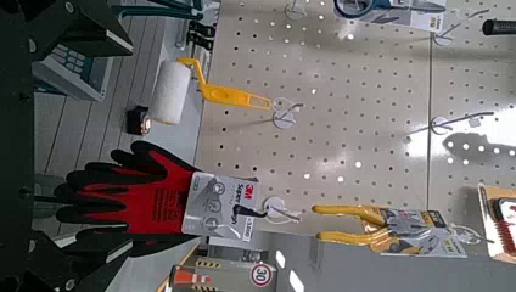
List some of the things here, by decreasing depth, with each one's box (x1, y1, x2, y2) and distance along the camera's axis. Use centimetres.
1. metal pegboard hook: [432, 9, 489, 46], 49.3 cm
2. metal pegboard hook: [405, 112, 494, 144], 46.4 cm
3. metal pegboard hook: [273, 97, 304, 129], 44.6 cm
4. metal pegboard hook: [263, 196, 302, 224], 41.8 cm
5. metal pegboard hook: [449, 223, 494, 245], 36.6 cm
6. paint roller: [148, 58, 271, 124], 34.2 cm
7. yellow handled pliers: [313, 206, 428, 248], 34.0 cm
8. red black work glove: [55, 141, 197, 241], 31.0 cm

